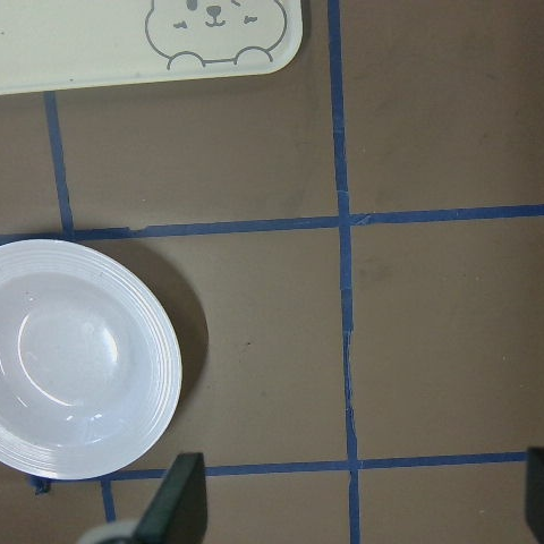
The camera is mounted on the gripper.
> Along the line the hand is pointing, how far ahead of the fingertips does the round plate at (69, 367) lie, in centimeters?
The along-axis distance from the fingertips to the round plate at (69, 367) works out to 32.1 centimeters.
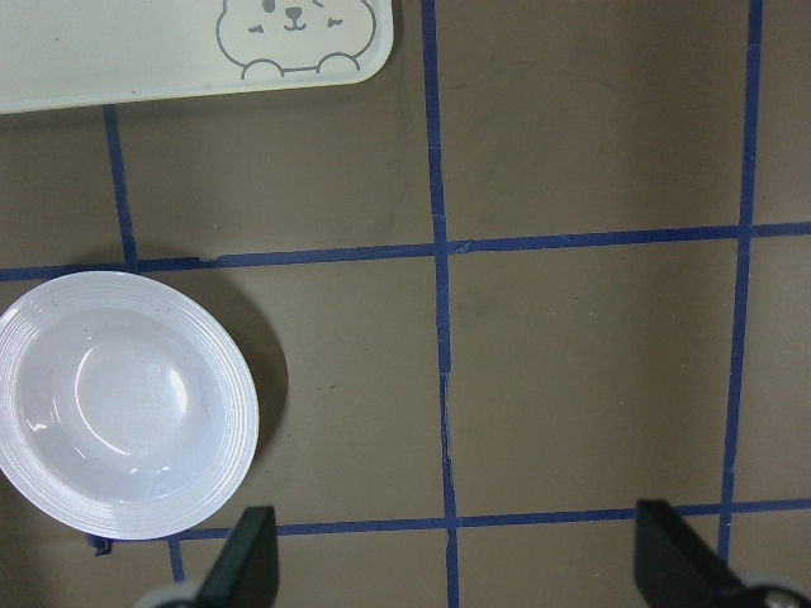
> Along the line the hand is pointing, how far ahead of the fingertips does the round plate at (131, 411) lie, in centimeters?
The along-axis distance from the fingertips to the round plate at (131, 411) works out to 31.9 centimeters.
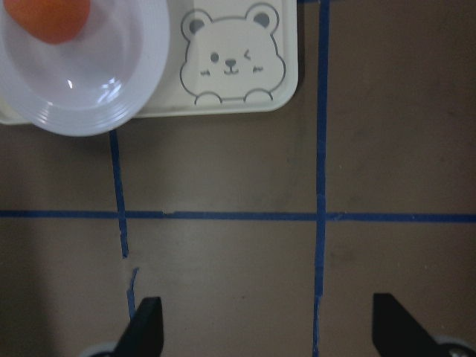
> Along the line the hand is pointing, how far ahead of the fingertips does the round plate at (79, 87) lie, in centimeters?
The along-axis distance from the fingertips to the round plate at (79, 87) works out to 25.9 centimeters.
